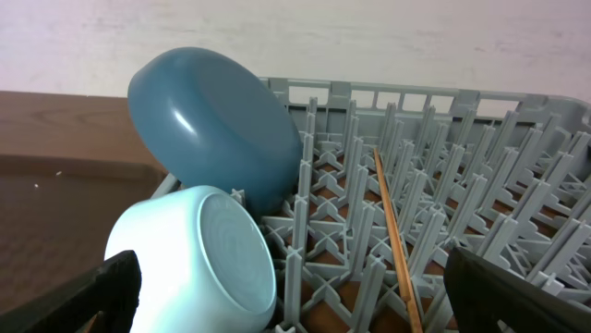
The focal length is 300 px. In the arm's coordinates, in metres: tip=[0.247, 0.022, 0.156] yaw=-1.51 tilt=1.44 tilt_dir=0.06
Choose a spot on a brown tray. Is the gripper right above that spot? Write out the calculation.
Brown tray: at (66, 197)
Going straight down, the gripper lands: below the picture
Error right in the picture ≈ -0.277 m
Error up in the picture ≈ 0.222 m
Picture right, in the arm's axes = (cos(yaw), sin(yaw)) = (cos(-1.51), sin(-1.51)) = (0.061, -0.998)
Picture up, in the arm's axes = (-sin(yaw), cos(yaw)) = (0.998, 0.061)
Move = error right · picture right + error up · picture up = -0.277 · (0.061, -0.998) + 0.222 · (0.998, 0.061) = (0.205, 0.290) m
Goal = tip + move = (0.247, 0.022) + (0.205, 0.290) = (0.452, 0.312) m
Length of the move = √(0.205² + 0.290²) = 0.355 m
Lined up (within 0.02 m)? 0.355 ≥ 0.02, so no
